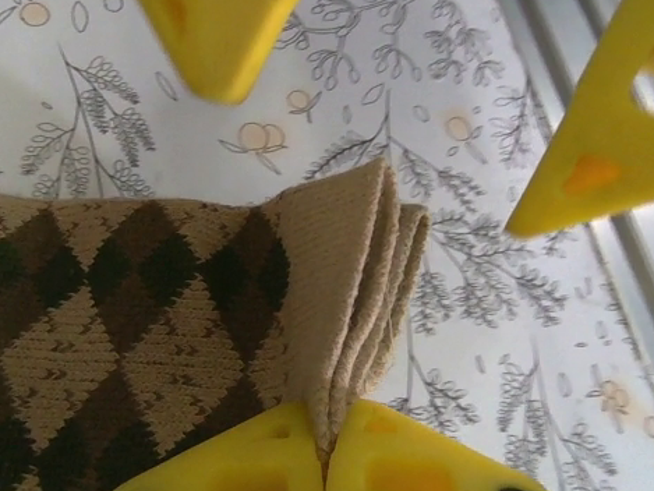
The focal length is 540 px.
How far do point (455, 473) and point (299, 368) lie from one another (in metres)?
0.037

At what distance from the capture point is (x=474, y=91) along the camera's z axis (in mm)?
190

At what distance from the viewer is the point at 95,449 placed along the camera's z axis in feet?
0.357

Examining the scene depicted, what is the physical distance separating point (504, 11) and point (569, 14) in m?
0.031

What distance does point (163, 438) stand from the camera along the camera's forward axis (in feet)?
0.367

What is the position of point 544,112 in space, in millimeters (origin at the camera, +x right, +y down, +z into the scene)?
(78, -48, 196)

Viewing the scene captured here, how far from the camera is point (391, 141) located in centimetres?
17.3

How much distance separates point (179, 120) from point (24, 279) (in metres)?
0.062

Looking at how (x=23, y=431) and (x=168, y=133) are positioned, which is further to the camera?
(x=168, y=133)

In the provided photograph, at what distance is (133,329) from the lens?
4.69 inches

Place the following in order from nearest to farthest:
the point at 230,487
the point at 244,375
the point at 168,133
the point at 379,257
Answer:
the point at 230,487
the point at 379,257
the point at 244,375
the point at 168,133

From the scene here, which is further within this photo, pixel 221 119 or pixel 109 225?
pixel 221 119

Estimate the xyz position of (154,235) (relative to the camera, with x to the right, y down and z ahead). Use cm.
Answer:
(-4.1, -0.3, 12.9)

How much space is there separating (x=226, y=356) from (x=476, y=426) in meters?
0.073

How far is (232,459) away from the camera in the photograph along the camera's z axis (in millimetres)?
73

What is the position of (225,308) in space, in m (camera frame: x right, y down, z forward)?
(-0.023, 0.014, 0.124)

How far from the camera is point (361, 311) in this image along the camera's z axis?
91 mm

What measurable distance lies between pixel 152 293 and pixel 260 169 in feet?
0.170

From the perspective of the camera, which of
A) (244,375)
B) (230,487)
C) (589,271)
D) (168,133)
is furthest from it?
(589,271)

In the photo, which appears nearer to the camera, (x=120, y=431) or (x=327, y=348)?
(x=327, y=348)

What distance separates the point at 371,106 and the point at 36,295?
0.369ft

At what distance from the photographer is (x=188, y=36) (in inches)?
3.27

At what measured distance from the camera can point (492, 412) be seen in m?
0.151
